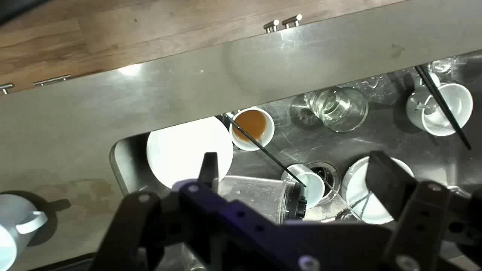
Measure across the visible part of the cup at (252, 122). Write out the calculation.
Actual size ~ 5.3 cm
Edge pixels: (246, 130), (263, 110)
Apparent size = sqrt((263 - 246)**2 + (130 - 110)**2) = 26 px
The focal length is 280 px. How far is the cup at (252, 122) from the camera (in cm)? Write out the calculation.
Depth = focal length * actual size / apparent size = 280 * 5.3 / 26 = 57.1 cm
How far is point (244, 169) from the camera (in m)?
0.644
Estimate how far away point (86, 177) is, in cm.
40.3
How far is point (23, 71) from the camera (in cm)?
125.0
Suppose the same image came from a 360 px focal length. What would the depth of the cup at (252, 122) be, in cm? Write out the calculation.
Depth = focal length * actual size / apparent size = 360 * 5.3 / 26 = 73.4 cm
